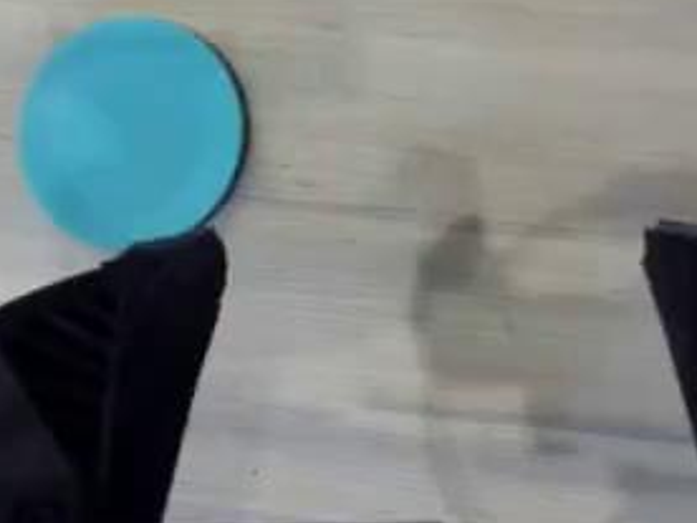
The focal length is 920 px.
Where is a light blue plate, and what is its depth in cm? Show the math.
Position in the image: (132, 127)
Endpoints: (20, 158), (243, 103)
Size in the image = √((243 - 20)² + (158 - 103)²) = 230 px
Real size ≈ 11.7 cm
Depth = focal length · real size / size in the image = 920 · 11.7 / 230 = 46.8 cm
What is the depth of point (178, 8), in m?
0.46
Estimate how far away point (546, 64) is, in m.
0.44
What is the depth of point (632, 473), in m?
0.42
